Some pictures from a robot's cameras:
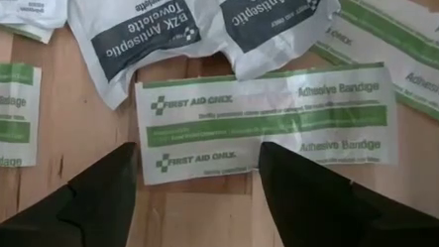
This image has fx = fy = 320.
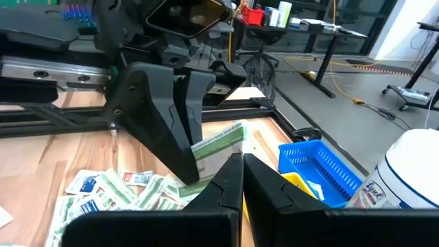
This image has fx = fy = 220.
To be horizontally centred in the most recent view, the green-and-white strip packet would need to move right.
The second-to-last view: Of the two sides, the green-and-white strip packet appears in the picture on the right.
